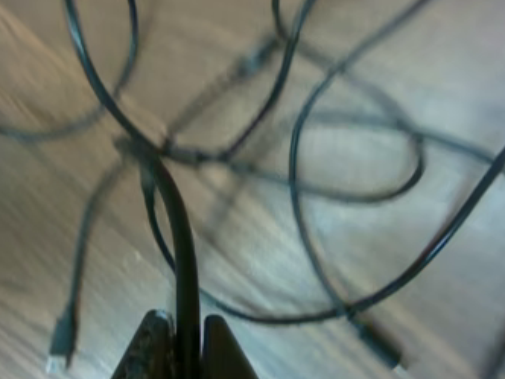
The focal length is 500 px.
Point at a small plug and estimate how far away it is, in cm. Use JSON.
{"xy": [66, 332], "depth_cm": 35.6}
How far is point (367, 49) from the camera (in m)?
0.294
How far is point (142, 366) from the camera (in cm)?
7.1
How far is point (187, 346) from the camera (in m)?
0.080
